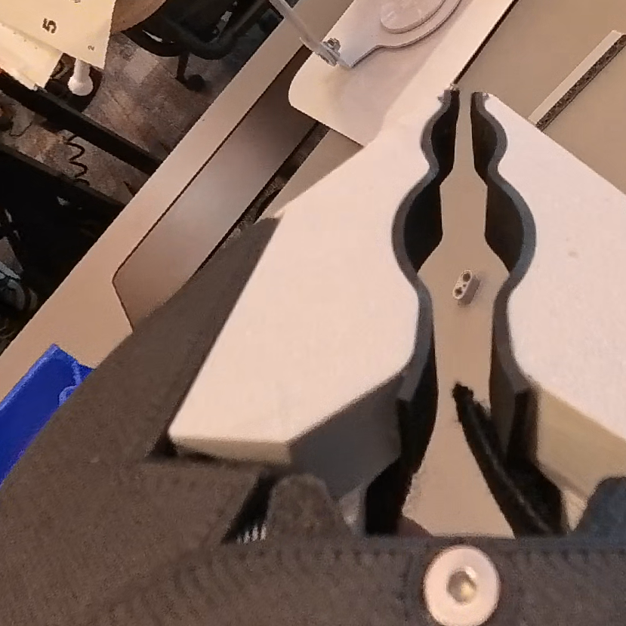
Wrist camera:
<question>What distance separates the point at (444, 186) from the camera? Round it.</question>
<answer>I'd estimate 0.34 m.</answer>
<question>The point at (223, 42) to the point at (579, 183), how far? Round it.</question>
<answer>That's roughly 1.35 m.</answer>
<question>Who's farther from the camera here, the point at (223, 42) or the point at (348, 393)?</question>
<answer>The point at (223, 42) is further away.</answer>
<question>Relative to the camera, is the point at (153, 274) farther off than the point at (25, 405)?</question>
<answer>Yes.</answer>
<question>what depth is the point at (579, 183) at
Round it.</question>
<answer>Estimated at 0.09 m.</answer>
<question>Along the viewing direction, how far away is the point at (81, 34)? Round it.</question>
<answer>Close to 0.30 m.</answer>
